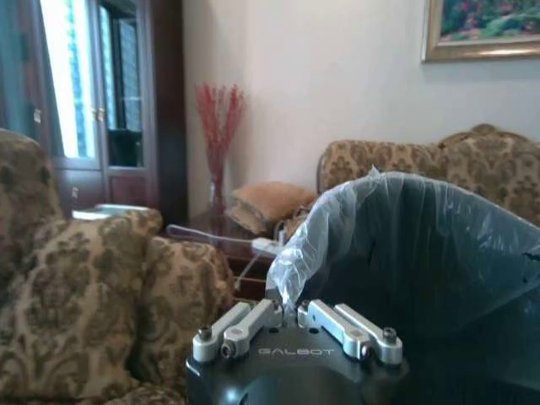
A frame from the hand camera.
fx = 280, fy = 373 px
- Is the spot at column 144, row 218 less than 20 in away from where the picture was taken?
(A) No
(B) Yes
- (A) No
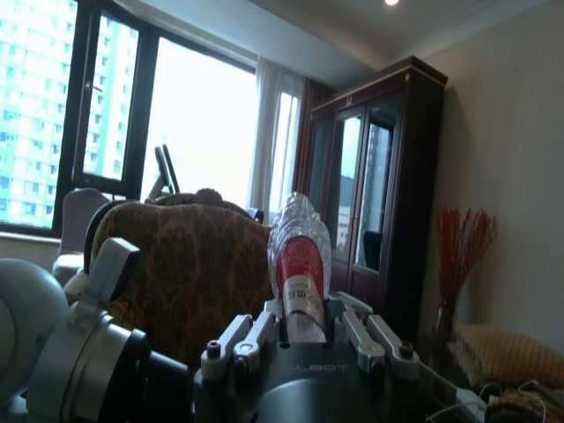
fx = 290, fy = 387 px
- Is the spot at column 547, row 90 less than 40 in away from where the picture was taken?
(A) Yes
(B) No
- (B) No
